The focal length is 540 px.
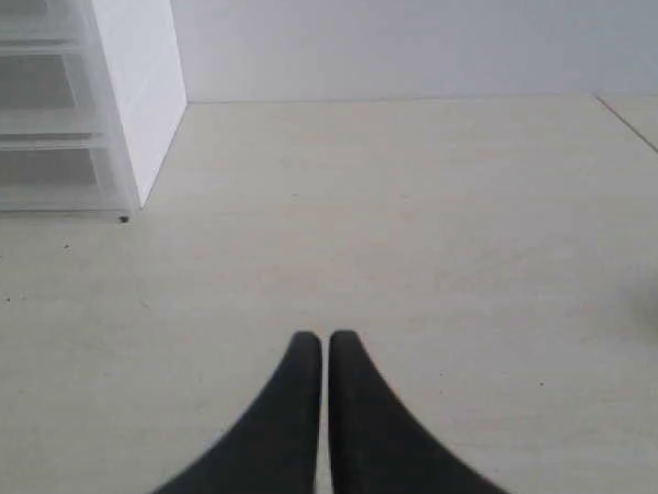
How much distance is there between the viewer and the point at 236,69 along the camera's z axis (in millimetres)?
637

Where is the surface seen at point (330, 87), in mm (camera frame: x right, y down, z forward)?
(2, -195, 653)

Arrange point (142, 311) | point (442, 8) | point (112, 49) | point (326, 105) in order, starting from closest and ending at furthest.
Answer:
point (142, 311)
point (112, 49)
point (442, 8)
point (326, 105)

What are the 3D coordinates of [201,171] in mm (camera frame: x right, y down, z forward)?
(-126, -74, 531)

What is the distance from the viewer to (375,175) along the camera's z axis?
1.716 feet

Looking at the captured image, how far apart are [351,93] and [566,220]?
0.311 m

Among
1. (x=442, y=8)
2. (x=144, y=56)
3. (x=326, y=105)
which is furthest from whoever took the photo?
(x=326, y=105)

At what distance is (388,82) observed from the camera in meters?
0.651

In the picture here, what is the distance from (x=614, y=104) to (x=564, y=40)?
0.336 feet

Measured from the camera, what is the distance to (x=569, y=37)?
0.622m

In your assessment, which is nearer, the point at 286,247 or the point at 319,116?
the point at 286,247

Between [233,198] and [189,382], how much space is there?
0.673 feet

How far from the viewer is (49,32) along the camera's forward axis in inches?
14.98

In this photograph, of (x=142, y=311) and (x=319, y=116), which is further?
(x=319, y=116)

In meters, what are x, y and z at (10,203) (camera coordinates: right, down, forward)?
(-0.270, -0.037, 0.464)

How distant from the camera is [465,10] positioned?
1.972 feet

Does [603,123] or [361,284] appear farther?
[603,123]

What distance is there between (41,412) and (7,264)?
15.6 cm

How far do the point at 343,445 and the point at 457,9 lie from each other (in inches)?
24.20

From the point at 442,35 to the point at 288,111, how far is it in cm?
19.9

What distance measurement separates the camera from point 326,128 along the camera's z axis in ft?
1.990

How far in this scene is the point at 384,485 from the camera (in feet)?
0.213

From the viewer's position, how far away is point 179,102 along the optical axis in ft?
2.021
